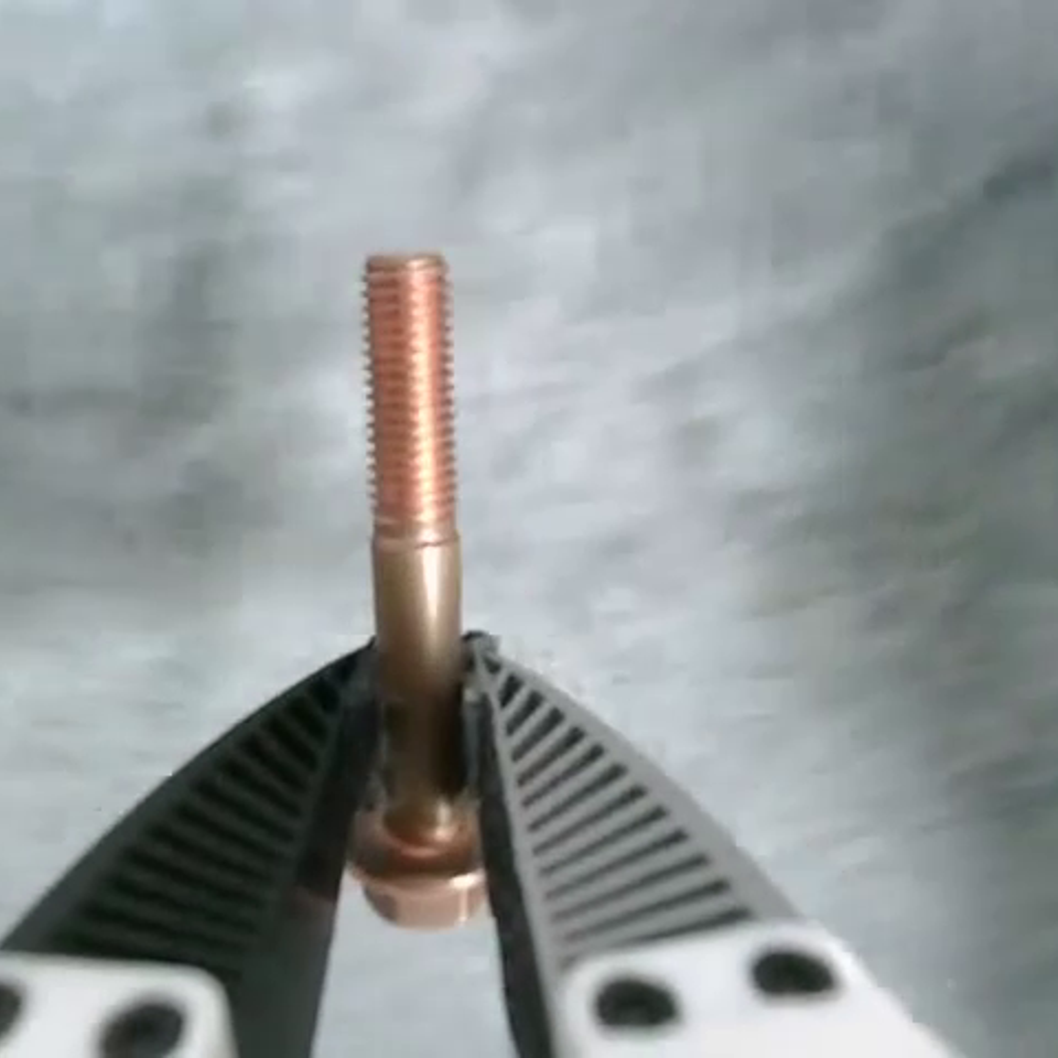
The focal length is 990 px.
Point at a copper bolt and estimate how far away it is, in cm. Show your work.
Position in the image: (417, 849)
Opposite edges: (382, 256), (422, 925)
Size in pixels = sqrt((422 - 382)^2 + (925 - 256)^2) = 670 px
Physical size ≈ 8.0 cm
Distance from the camera = focal length * physical size / size in pixels = 990 * 8.0 / 670 = 11.8 cm
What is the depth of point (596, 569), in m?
0.18
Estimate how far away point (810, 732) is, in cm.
19.2
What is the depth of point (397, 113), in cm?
14.6
